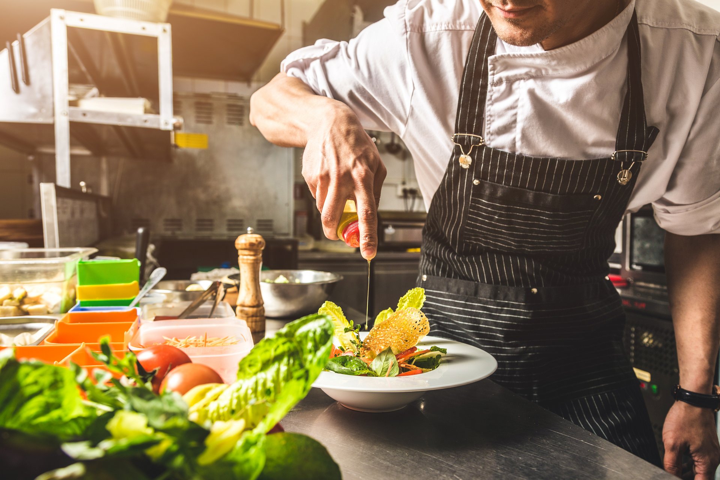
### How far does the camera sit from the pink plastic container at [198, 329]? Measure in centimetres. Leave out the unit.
98.9

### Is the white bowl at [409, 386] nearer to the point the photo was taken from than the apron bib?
Yes.

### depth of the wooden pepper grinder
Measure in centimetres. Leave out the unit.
121.1

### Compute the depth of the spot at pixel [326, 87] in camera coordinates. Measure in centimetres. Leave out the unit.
124.8

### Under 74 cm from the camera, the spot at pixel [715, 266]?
No.

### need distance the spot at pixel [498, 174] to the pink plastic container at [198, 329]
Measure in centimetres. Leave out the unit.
60.7

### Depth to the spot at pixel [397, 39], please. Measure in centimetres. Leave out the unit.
118.7

